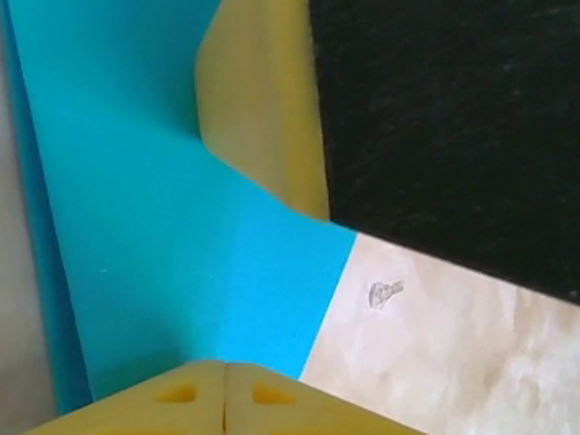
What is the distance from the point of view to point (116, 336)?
102mm

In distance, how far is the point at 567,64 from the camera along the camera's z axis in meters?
0.048

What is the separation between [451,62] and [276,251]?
3.10 inches

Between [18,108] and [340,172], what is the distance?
51mm

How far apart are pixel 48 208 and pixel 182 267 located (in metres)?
0.027

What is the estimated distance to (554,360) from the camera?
236 mm

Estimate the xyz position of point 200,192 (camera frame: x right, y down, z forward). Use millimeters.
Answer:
(-16, -5, 112)

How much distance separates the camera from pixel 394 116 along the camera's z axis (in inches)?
2.26

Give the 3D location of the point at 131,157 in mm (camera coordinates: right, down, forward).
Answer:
(-26, -10, 101)

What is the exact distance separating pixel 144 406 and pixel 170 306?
0.034m

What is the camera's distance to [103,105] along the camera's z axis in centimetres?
9.6

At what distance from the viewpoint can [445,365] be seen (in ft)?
0.591

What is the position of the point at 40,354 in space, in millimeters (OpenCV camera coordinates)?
(-37, 20, 94)

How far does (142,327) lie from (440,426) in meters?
0.104

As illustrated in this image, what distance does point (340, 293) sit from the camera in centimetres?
14.5

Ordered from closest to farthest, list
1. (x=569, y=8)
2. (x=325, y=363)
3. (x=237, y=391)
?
(x=569, y=8), (x=237, y=391), (x=325, y=363)

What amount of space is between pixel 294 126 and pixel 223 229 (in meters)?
0.055

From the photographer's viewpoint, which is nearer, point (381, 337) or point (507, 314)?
point (381, 337)

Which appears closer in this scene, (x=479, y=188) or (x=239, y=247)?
(x=479, y=188)

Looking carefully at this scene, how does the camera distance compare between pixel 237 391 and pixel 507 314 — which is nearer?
pixel 237 391

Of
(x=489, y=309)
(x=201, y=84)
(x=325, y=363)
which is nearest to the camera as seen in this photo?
(x=201, y=84)

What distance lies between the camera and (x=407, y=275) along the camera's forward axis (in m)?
0.164

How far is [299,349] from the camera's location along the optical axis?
13.5cm
